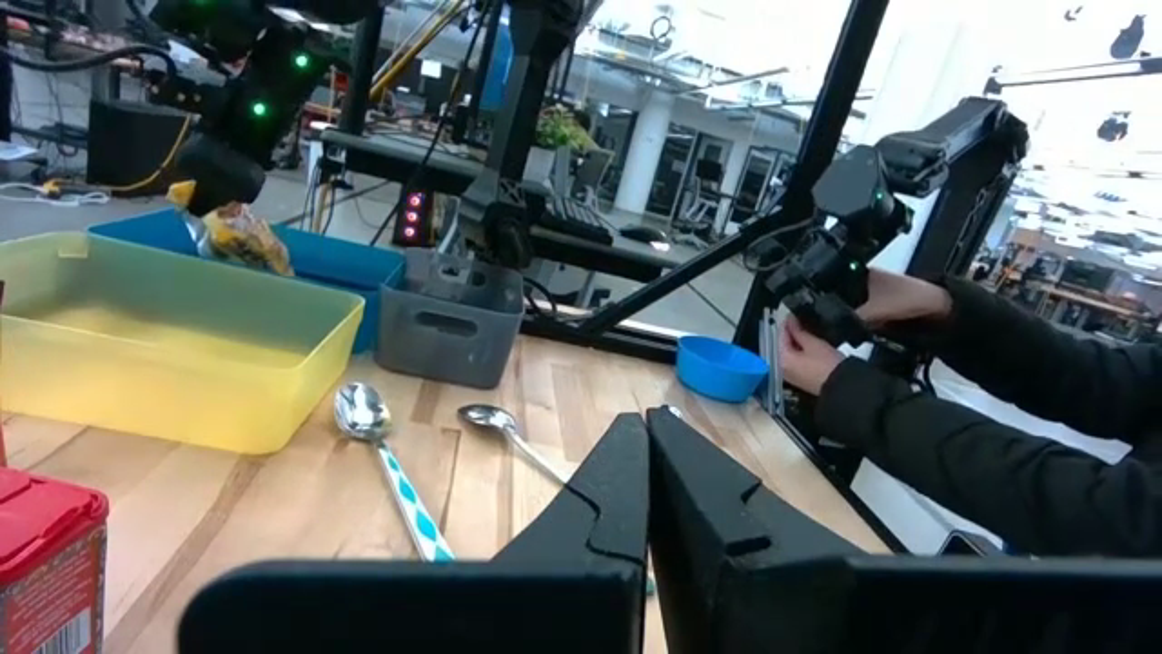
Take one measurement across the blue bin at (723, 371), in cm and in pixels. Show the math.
Real size ≈ 10.0 cm
Opposite edges: (678, 357), (758, 383)
Apparent size = √((758 - 678)² + (383 - 357)²) = 84 px
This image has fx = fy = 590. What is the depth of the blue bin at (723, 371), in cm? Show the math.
Depth = focal length × real size / apparent size = 590 × 10.0 / 84 = 70.2 cm
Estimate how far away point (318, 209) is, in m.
1.258
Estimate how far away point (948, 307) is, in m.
0.517
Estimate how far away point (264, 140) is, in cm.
52.8
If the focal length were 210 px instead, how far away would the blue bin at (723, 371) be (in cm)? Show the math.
Depth = focal length × real size / apparent size = 210 × 10.0 / 84 = 25.0 cm
